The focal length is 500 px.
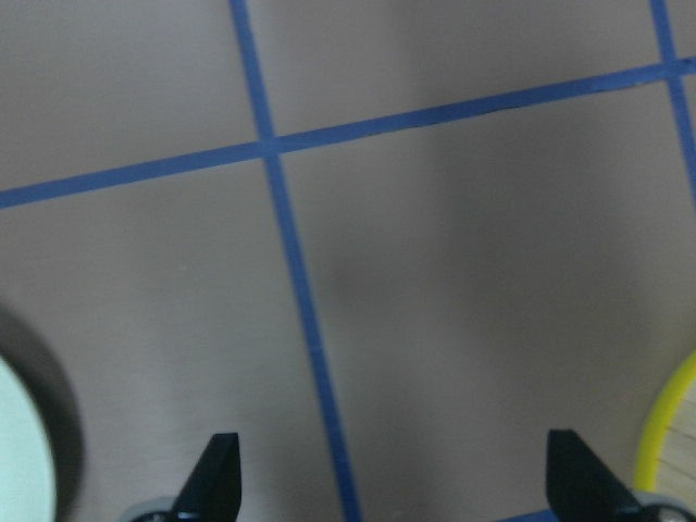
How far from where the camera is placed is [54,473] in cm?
28.1

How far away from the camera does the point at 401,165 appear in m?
0.293

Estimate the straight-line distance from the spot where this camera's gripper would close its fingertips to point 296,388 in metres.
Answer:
0.135

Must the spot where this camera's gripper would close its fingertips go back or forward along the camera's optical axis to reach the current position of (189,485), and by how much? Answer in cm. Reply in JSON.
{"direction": "back", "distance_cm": 4.3}

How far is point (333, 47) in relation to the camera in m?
0.293

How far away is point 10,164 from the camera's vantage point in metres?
0.286

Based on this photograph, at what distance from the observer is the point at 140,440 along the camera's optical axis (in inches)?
11.16

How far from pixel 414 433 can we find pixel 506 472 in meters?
0.057

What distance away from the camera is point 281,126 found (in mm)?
291

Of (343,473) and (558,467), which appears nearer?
(558,467)

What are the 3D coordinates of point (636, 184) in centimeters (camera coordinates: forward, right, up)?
(29.6, 16.8, 4.5)

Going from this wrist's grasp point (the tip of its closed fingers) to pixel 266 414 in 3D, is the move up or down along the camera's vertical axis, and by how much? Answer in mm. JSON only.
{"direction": "down", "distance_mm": 30}

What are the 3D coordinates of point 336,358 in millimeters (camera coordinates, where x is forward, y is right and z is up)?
(288, -9, -56)

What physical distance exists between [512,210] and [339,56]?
0.135m

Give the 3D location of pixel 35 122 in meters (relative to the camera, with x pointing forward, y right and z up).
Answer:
(0.287, -0.182, 0.079)

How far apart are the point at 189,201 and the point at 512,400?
0.716ft

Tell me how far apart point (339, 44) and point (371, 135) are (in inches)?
2.23

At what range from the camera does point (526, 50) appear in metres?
0.297

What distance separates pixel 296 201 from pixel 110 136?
0.370 feet

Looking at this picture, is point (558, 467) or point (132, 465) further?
point (132, 465)

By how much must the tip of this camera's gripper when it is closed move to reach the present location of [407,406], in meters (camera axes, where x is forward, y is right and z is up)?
(0.128, 0.019, -0.025)

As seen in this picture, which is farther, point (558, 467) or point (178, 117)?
point (178, 117)

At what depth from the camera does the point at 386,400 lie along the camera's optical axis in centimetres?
28.9

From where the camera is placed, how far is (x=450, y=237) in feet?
0.959

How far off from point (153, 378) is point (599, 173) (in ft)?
0.932
